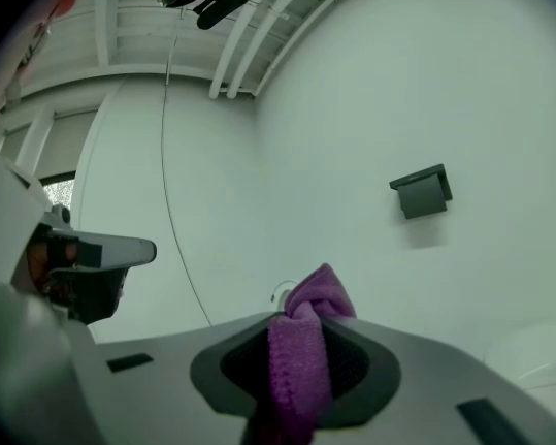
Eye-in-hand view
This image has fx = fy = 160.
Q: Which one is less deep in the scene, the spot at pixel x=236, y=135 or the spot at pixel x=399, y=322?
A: spot at pixel x=399, y=322
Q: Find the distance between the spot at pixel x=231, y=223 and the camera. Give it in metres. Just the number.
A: 1.191
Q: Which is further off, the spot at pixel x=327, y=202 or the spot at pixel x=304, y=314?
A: spot at pixel x=327, y=202
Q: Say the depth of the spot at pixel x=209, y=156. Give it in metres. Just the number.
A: 1.234
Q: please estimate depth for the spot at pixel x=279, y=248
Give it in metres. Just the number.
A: 1.263
